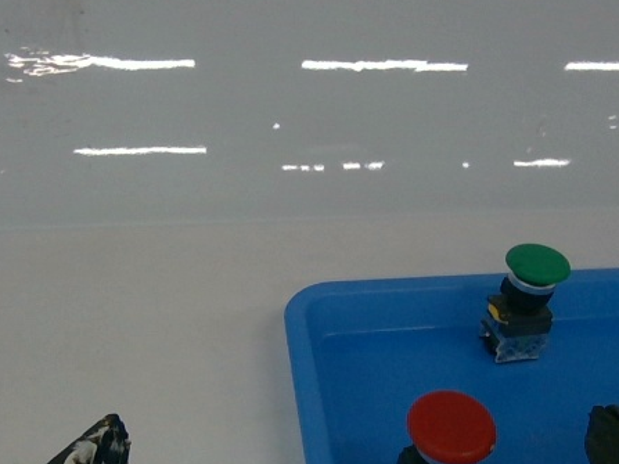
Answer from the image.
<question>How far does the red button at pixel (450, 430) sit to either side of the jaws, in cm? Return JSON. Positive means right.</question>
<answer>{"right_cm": 5.1}</answer>
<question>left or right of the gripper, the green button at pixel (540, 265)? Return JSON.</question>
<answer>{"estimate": "right"}</answer>
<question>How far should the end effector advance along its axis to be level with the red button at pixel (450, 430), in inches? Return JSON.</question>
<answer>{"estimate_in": 4.0}</answer>
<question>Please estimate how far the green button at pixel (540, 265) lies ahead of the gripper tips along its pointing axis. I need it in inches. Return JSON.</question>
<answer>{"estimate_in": 9.0}</answer>
